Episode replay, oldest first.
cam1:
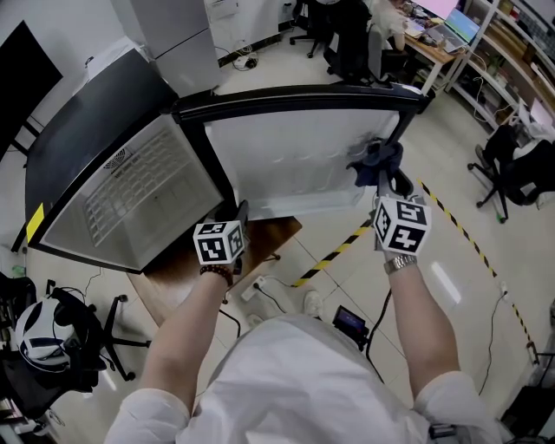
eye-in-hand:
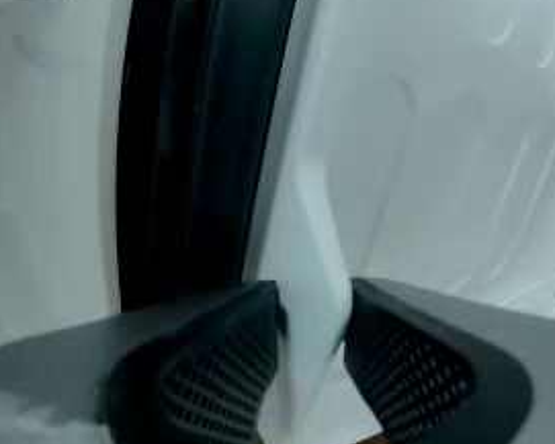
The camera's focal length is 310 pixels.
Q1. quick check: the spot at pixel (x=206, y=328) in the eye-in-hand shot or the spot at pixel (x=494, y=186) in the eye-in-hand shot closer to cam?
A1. the spot at pixel (x=206, y=328) in the eye-in-hand shot

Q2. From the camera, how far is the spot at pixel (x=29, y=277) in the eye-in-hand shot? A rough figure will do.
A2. around 0.19 m

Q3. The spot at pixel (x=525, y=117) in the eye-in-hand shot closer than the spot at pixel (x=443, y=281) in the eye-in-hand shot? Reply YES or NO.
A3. YES

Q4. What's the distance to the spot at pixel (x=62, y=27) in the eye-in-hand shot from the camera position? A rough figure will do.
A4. around 0.11 m

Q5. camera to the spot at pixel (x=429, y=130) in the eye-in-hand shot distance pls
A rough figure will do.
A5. around 0.13 m

